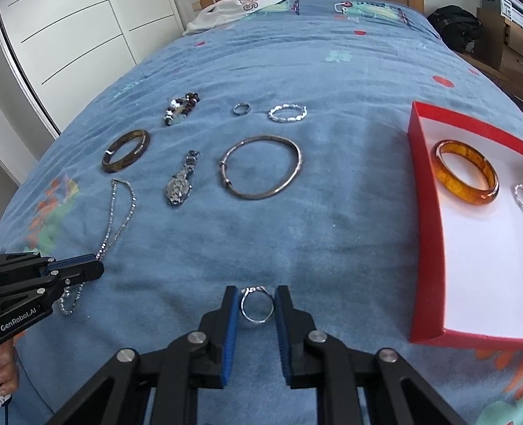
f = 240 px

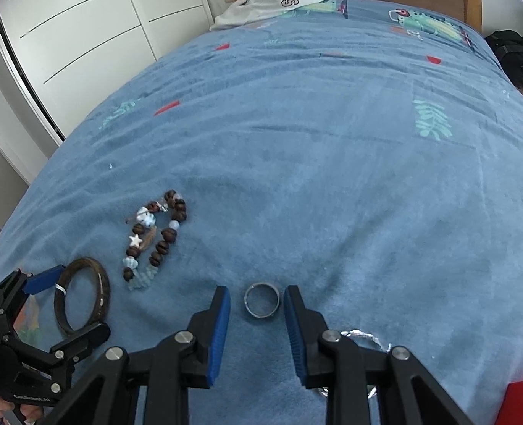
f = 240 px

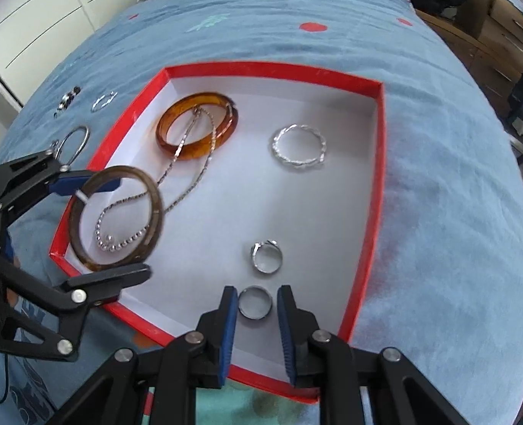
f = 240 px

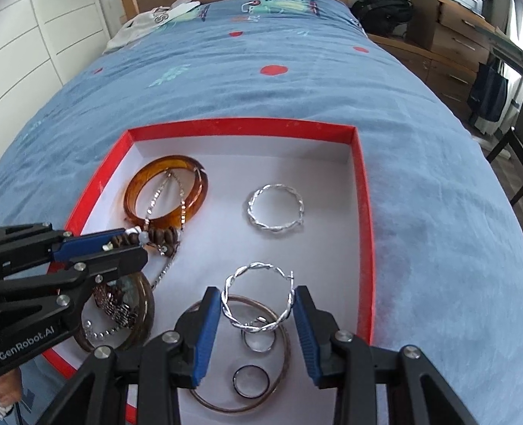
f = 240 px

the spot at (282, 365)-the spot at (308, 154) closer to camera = The spot at (282, 365).
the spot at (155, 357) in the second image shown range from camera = 59 millimeters.
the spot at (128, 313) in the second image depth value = 132 millimeters.
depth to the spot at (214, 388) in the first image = 63 millimeters.
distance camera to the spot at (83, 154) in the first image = 306 millimeters.
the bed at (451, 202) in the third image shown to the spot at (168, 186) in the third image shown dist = 215 millimeters.
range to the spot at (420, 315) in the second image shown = 95 millimeters.
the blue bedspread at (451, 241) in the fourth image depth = 129 millimeters.
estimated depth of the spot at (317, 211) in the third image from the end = 147 millimeters.
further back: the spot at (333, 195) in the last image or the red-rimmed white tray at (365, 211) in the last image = The spot at (333, 195) in the last image.
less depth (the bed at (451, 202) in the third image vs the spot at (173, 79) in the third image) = The bed at (451, 202) in the third image.
